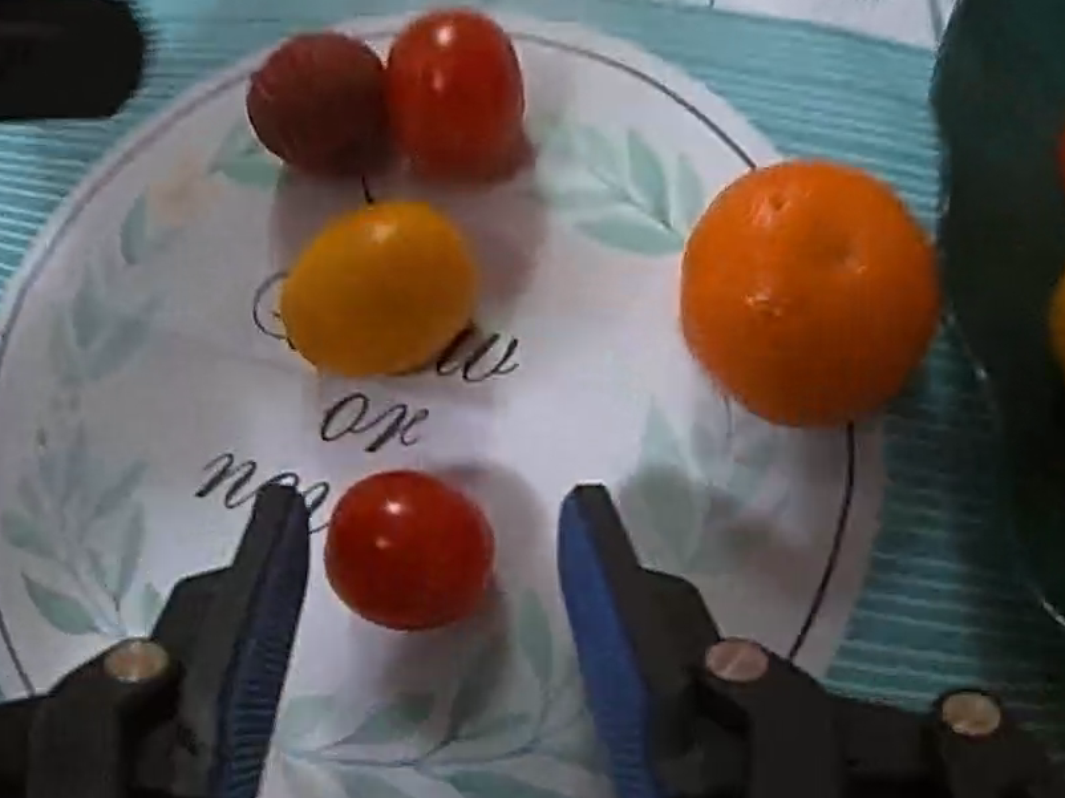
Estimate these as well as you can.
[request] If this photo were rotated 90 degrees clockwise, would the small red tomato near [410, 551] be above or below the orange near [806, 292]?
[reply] above
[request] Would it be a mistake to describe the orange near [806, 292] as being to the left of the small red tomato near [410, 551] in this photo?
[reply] yes
